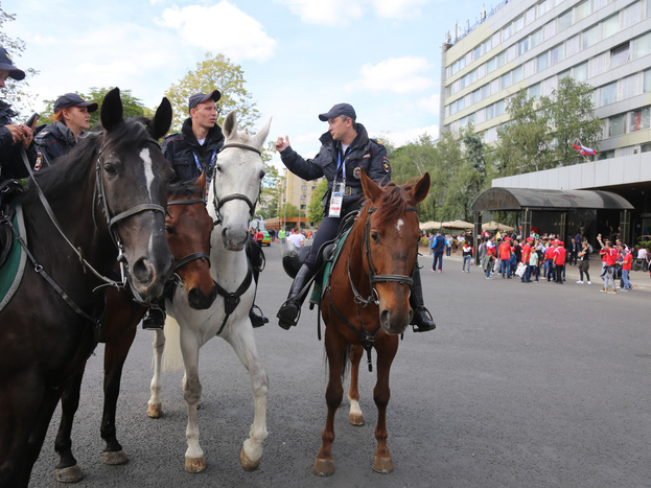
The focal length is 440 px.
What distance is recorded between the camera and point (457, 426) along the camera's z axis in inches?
169

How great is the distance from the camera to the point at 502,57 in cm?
5864

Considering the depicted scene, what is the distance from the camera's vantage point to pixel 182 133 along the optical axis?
4170 millimetres

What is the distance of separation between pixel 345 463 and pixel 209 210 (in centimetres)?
235

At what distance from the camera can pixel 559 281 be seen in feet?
63.2

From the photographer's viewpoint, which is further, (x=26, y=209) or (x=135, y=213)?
(x=26, y=209)

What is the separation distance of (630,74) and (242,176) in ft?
156

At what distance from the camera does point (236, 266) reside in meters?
3.56

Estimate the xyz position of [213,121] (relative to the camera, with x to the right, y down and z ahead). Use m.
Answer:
(-1.06, -1.16, 4.14)

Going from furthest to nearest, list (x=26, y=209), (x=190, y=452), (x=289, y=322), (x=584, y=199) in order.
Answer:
(x=584, y=199)
(x=289, y=322)
(x=190, y=452)
(x=26, y=209)

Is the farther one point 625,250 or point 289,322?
point 625,250

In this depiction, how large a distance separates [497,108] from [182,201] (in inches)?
2463

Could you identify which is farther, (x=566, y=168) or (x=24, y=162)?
(x=566, y=168)

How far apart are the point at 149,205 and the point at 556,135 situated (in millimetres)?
47369

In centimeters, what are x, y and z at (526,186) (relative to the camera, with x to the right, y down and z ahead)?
(1632, -469, 3641)

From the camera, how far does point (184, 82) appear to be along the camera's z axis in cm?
2302

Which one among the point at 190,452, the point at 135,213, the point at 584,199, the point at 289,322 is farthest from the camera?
the point at 584,199

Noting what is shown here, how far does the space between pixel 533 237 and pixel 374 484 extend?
85.5 feet

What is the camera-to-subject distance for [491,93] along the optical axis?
198 ft

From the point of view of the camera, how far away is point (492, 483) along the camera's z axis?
3.30m

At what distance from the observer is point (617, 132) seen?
41.5m

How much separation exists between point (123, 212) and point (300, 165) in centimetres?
268

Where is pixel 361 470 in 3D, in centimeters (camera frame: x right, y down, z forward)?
(28, 178, 346)
